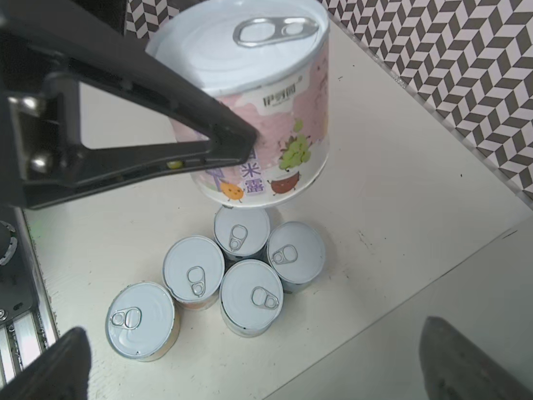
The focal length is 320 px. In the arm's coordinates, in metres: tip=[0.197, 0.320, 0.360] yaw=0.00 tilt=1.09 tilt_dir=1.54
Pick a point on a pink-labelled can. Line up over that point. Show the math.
Pink-labelled can: at (245, 45)
Going straight down, the gripper lands at: (221, 393)
Gap right in the picture ~ -0.001 m
Gap up in the picture ~ 0.087 m
Picture right, in the arm's axes = (cos(yaw), sin(yaw)) = (cos(0.00), sin(0.00)) = (1.000, 0.000)
Picture up, in the arm's axes = (-sin(yaw), cos(yaw)) = (0.000, 1.000)
Move = gap right * picture right + gap up * picture up = -0.001 * (1.000, 0.000) + 0.087 * (0.000, 1.000) = (-0.001, 0.087) m
Target = tip + move = (0.197, 0.320) + (-0.001, 0.087) = (0.196, 0.407) m
Length of the move = sqrt((-0.001)**2 + 0.087**2) = 0.087 m
Lined up before the move (within 0.02 m)? 0.087 >= 0.02, so no
